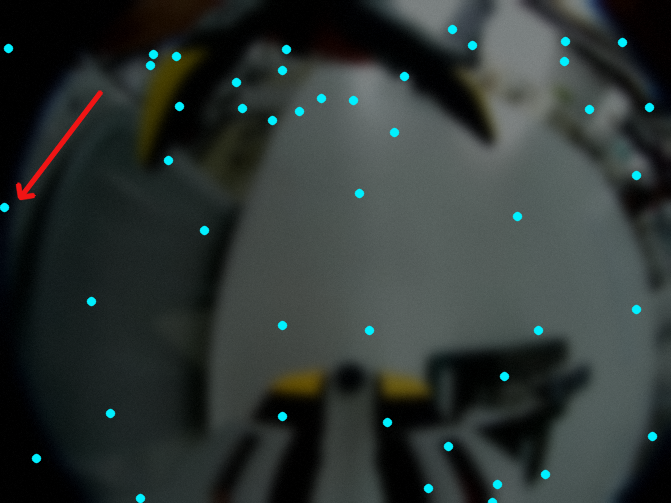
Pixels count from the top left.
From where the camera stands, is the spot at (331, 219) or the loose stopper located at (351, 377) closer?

Looks like the loose stopper located at (351, 377).

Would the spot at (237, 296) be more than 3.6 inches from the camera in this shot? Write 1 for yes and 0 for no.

1

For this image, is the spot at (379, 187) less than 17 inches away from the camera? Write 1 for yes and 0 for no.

1

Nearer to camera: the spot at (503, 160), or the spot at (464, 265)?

The spot at (464, 265), it seems.

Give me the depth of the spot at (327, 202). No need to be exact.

Approximately 7 inches.

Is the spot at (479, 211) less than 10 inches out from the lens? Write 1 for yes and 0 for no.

1

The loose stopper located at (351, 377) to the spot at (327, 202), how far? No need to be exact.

That's roughly 6 inches.

